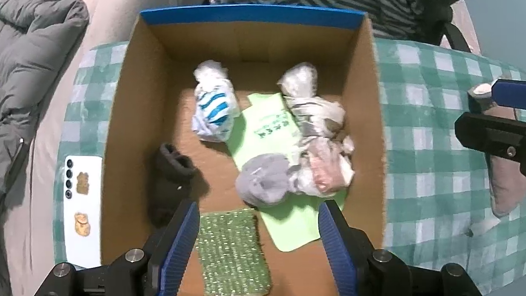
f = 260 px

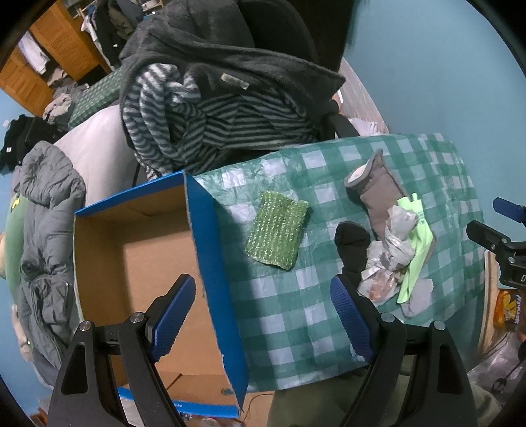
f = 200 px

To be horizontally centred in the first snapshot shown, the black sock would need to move right.
